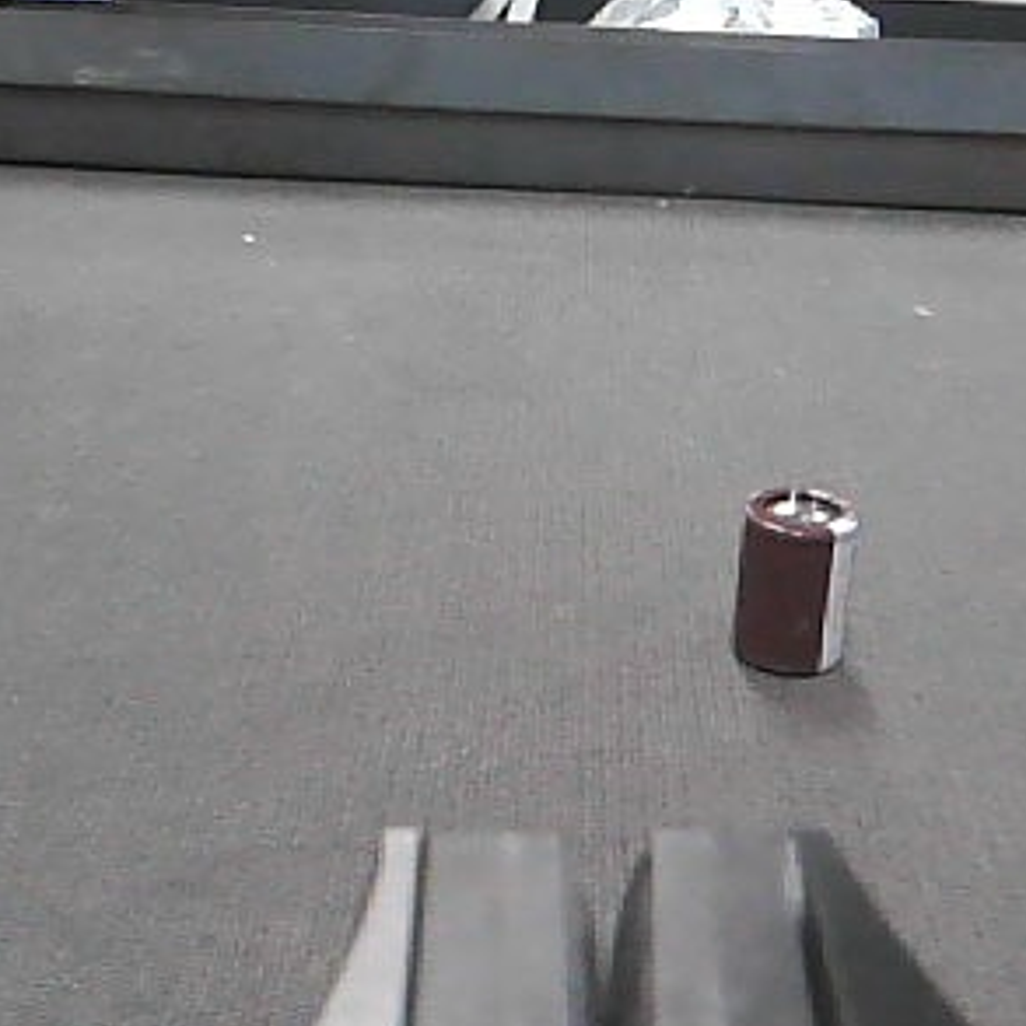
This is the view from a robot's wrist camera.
Prompt: At which pixel can you see a small dark brown cylindrical capacitor, and how far away, in centimeters? If it isn't there, say "NOT_FOUND".
Response: x=800, y=586, 44.6 cm

